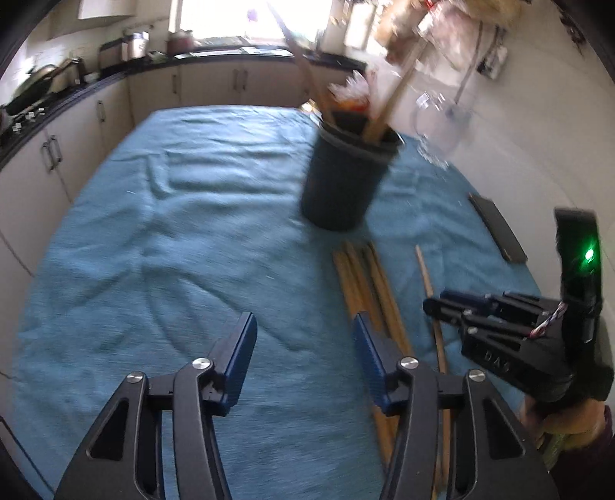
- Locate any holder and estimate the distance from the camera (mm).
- (346, 180), 187 mm
